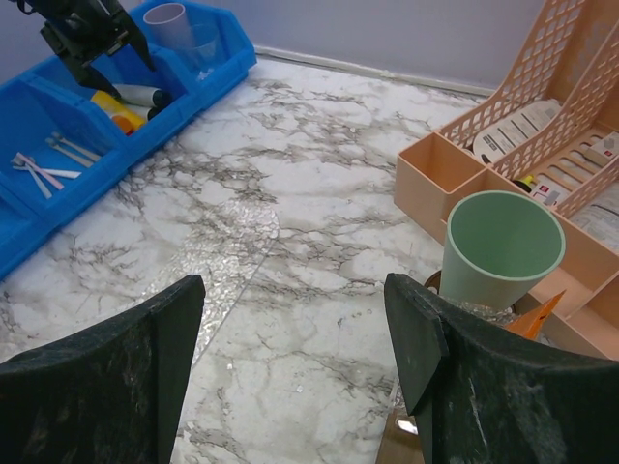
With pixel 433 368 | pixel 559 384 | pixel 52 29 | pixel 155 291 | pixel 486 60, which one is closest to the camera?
pixel 559 384

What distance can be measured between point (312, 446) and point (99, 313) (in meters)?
0.307

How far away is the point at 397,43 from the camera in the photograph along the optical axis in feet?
2.191

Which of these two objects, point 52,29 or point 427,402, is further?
point 52,29

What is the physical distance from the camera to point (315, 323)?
1.428ft

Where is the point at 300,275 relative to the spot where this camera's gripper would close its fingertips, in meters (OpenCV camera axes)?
(-0.007, 0.033, 0.324)

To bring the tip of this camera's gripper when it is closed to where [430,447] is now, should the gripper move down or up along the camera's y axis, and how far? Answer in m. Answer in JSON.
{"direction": "down", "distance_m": 0.037}

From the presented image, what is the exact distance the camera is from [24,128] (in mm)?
642

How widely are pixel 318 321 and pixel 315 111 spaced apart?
1.249 feet

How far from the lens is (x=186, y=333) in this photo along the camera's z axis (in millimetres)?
125

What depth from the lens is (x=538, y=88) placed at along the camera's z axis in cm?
55.1

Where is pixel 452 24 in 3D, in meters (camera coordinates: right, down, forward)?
(0.225, -0.334, 0.601)

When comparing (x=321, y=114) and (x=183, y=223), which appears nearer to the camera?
(x=183, y=223)

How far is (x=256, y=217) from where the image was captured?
0.534 metres

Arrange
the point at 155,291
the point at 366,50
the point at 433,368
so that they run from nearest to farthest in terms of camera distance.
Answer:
the point at 433,368 → the point at 155,291 → the point at 366,50

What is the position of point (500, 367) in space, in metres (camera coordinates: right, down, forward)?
(0.031, 0.022, 0.062)

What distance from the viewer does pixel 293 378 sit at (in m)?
0.403

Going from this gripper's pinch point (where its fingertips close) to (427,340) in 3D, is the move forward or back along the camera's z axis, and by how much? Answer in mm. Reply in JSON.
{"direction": "back", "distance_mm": 52}

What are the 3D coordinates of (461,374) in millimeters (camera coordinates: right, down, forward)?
(31, 29, 78)

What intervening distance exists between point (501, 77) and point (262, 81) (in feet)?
1.388

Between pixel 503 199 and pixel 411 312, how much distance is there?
257 millimetres

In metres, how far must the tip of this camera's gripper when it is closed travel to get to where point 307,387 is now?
0.284

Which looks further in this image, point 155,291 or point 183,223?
point 183,223

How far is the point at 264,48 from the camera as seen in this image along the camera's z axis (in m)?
0.796

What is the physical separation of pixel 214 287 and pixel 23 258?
0.284 m

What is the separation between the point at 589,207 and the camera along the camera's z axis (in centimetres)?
46.6

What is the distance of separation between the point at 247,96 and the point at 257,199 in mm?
259
